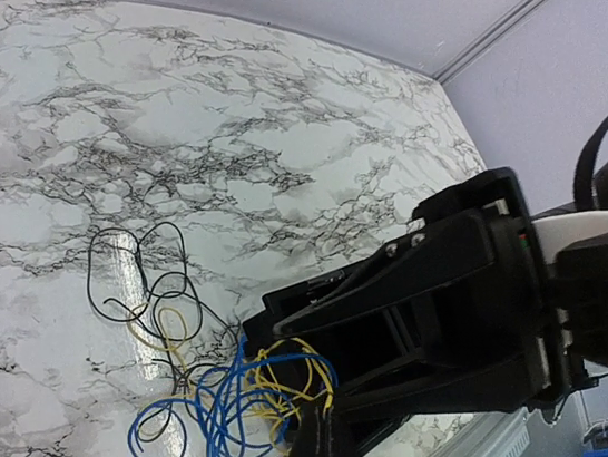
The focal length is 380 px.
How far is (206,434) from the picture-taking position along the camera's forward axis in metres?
0.281

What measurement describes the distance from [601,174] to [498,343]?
10.7 centimetres

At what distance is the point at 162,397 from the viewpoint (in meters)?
0.280

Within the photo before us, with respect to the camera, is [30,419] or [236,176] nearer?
[30,419]

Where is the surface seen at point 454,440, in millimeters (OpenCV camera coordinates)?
(199, 284, 420)

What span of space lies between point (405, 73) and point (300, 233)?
58.0 centimetres

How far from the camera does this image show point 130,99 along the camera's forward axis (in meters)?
0.385

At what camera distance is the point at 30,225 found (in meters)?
0.275

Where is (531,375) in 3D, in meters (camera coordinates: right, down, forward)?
(0.080, 0.052, 0.110)

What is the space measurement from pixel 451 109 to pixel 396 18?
0.928ft

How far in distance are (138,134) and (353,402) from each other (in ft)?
1.179

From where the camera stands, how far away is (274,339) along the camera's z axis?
0.301 meters

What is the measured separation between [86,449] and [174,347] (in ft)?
0.393

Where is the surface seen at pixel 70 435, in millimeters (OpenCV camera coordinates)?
(-185, 160, 225)

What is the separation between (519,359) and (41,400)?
1.037 feet

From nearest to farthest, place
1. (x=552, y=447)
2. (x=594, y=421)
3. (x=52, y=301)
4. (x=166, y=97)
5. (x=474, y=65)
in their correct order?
(x=52, y=301), (x=166, y=97), (x=552, y=447), (x=594, y=421), (x=474, y=65)

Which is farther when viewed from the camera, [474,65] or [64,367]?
[474,65]

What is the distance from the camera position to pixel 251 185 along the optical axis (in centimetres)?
42.6

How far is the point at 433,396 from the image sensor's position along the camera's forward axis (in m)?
0.113

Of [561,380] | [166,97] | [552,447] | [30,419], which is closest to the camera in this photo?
[561,380]

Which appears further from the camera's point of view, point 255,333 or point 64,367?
point 255,333

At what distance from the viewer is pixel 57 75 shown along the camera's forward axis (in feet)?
1.124

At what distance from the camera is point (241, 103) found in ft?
1.564
